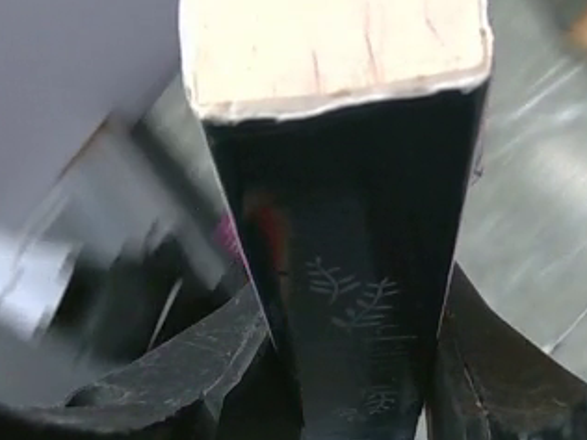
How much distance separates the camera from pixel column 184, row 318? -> ~0.63 meters
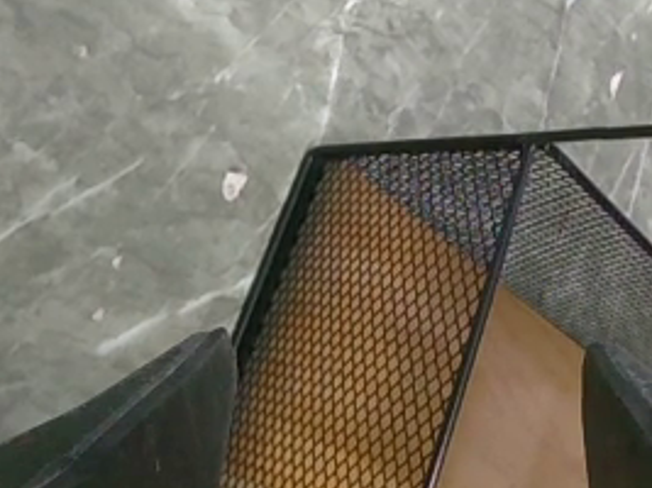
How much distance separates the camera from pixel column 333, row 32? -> ~0.34 meters
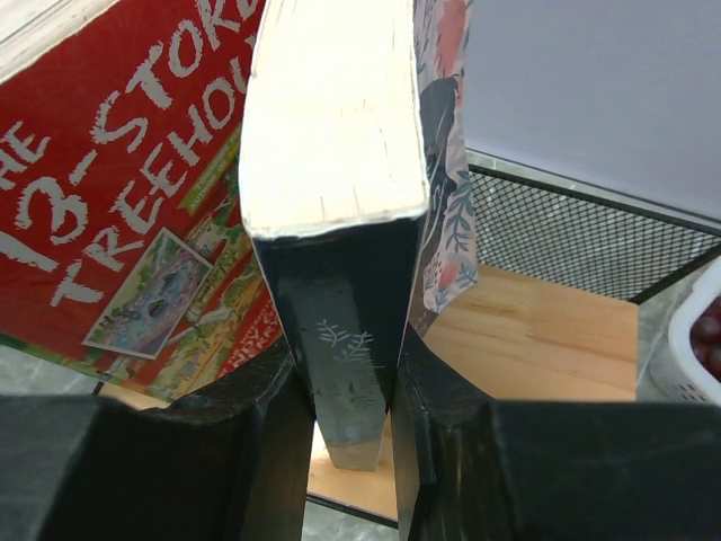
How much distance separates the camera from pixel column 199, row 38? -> ~0.10 meters
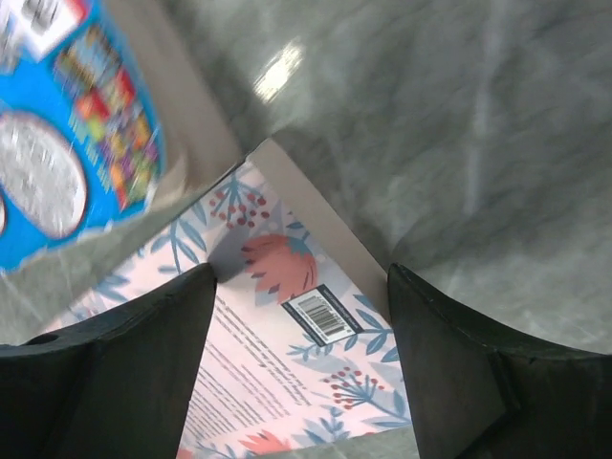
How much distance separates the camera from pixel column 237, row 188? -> ~0.13 meters
